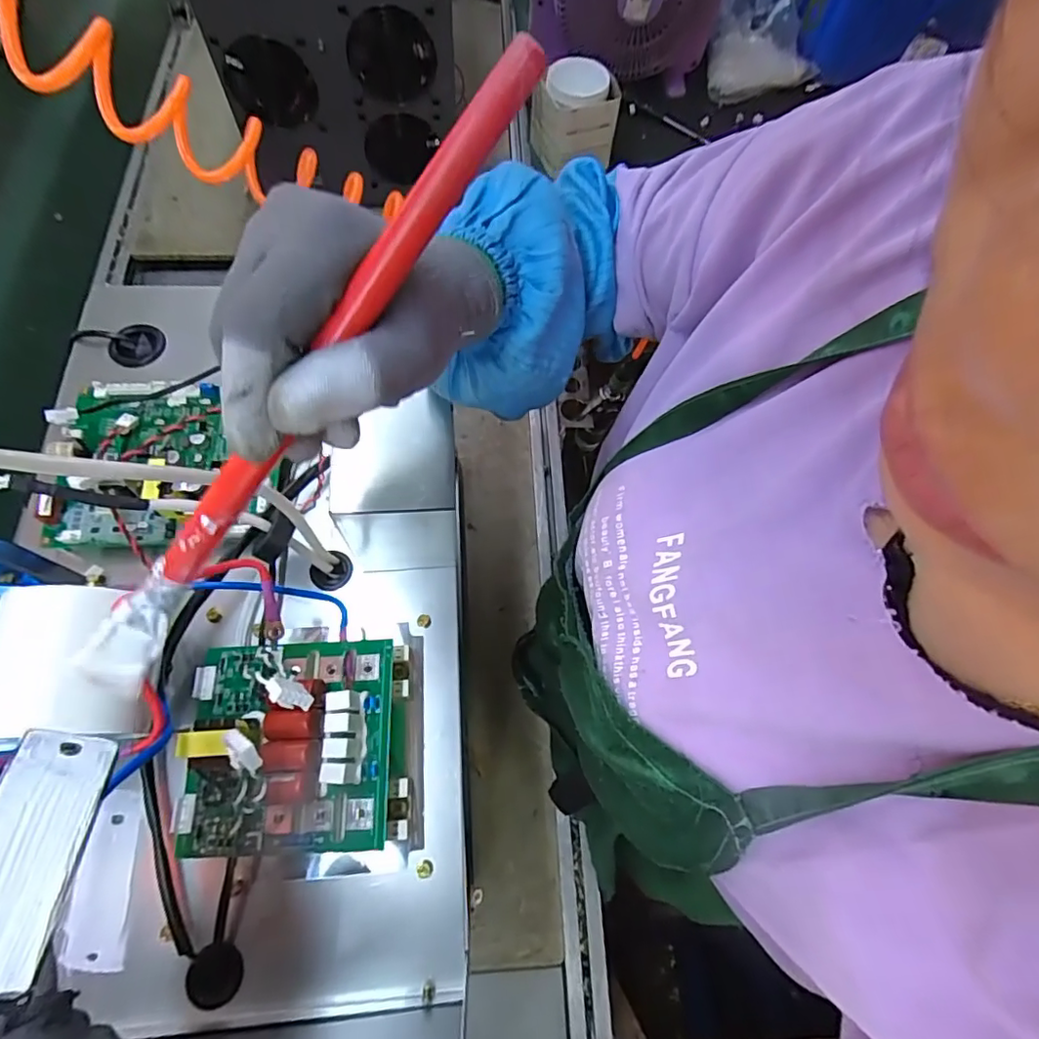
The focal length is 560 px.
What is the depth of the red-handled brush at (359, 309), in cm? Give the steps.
Edge pixels: (531, 37), (100, 681)
Physical span parallel to the image plane ~ 27.1 cm
Span in the image = sqrt((531 - 100)**2 + (681 - 37)**2) = 775 px
Distance = focal length * physical span / span in the image = 560 * 27.1 / 775 = 19.6 cm
